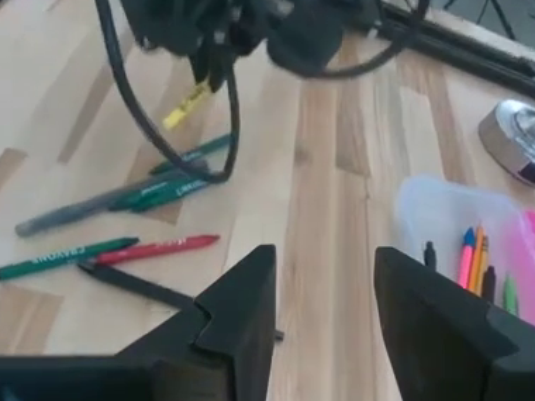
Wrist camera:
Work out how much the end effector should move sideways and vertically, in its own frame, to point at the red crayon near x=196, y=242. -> 7.6 centimeters to the left, 10.3 centimeters down.
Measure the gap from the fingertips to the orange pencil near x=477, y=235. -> 37.8 centimeters.
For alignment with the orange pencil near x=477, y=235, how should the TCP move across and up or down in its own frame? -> 17.6 centimeters to the right, 14.6 centimeters down.
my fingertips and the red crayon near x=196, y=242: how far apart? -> 24.2 centimeters.
